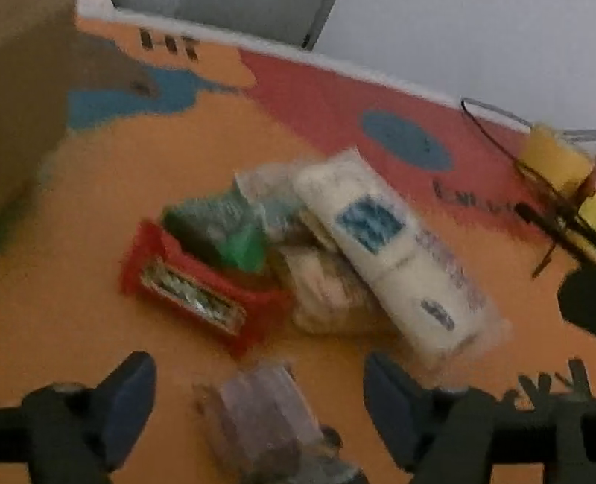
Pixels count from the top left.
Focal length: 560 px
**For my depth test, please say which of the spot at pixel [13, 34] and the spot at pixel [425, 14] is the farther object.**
The spot at pixel [425, 14], by depth.

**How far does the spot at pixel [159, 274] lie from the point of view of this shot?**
Close to 0.23 m.

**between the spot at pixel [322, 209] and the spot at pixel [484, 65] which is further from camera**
Farther: the spot at pixel [484, 65]

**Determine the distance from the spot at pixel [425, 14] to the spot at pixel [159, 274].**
I'd say 1.45 m.

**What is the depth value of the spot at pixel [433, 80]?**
The depth is 1.40 m.

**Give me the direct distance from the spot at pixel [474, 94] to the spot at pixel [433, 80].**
Looks like 0.18 m.

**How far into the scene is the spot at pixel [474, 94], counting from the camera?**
Depth: 1.24 m.

